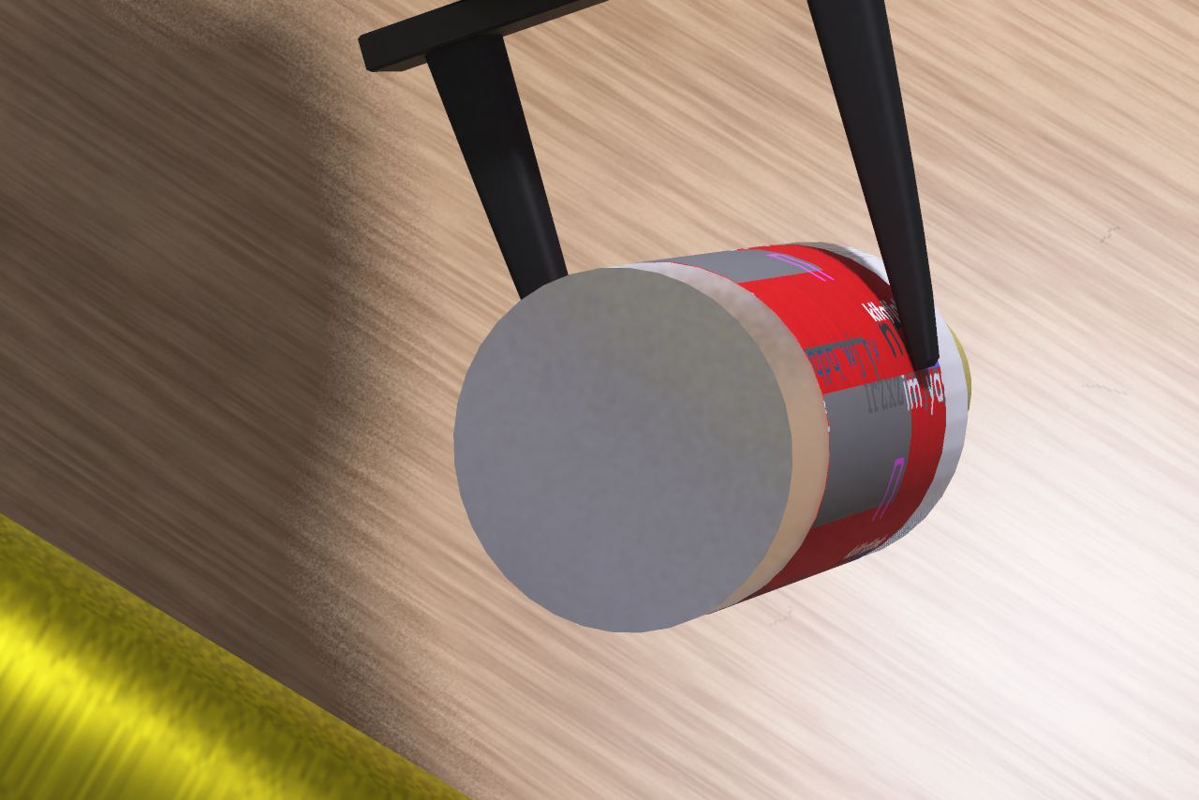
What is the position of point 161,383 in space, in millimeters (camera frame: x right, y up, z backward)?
(-96, 4, -841)

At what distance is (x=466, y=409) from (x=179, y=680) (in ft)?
0.629

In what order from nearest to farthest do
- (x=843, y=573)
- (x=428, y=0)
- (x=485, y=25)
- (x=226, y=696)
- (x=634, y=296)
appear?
(x=226, y=696) < (x=634, y=296) < (x=485, y=25) < (x=843, y=573) < (x=428, y=0)

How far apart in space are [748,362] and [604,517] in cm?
3.1

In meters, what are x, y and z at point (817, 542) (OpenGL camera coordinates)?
(0.031, -0.020, -0.545)

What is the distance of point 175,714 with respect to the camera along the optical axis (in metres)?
0.348

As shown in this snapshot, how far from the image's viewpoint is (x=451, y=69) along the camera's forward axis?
1.950 feet

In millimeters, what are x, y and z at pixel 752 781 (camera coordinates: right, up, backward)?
(32, -80, -803)

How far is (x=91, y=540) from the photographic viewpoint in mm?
827

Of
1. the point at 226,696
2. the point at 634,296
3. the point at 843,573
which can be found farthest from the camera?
the point at 843,573

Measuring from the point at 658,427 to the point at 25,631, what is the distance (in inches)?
7.61

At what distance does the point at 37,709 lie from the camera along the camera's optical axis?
0.342 meters

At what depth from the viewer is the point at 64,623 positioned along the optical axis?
1.142ft

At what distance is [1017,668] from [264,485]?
0.166 meters

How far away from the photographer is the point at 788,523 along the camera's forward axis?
0.526m

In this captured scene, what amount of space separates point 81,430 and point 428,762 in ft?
0.355

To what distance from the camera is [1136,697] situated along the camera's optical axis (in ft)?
2.655

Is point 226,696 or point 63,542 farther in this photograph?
point 63,542

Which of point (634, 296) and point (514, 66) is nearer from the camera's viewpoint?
point (634, 296)

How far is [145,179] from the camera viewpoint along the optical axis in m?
0.860

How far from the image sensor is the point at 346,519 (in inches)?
32.58

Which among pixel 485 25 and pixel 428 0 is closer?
pixel 485 25

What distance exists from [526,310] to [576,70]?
0.340 meters
